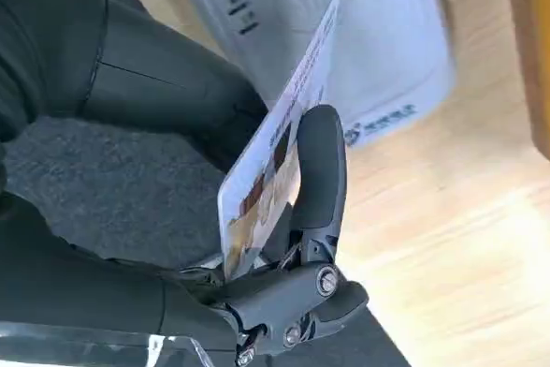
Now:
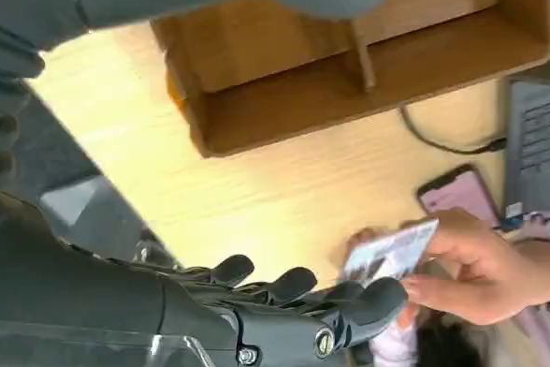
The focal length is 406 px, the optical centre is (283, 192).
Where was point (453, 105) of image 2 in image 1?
out of view
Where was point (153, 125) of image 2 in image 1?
[440, 241]
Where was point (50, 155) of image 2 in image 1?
[173, 241]
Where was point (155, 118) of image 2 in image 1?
[446, 232]
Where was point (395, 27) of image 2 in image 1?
out of view
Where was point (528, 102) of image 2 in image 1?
out of view
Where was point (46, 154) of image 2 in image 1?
[169, 240]
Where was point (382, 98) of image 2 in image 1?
out of view
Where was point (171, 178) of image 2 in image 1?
[443, 295]
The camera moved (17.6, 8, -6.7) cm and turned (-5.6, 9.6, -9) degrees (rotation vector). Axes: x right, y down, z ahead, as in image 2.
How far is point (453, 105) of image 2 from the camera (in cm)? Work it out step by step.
Same point in image 1: out of view, so can't triangulate
Estimated depth ≈ 39.8 cm
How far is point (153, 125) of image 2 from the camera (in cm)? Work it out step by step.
Same point in image 1: (440, 241)
Lens distortion: small
With the camera's turn undone = (440, 241) rotated by (5.6, -9.6, 9) degrees = (359, 217)
Shift in x = 359 - 153 = 206 px
Pixels from centre = 359 - 283 = 76 px
Depth = (focal length × move right - pixels from centre × move ahead) / shift = (406 × 17.6 - 76 × (-6.7)) / 206 = (7145.6 - (-509.2)) / 206 = 7654.8 / 206 = 37.2 cm
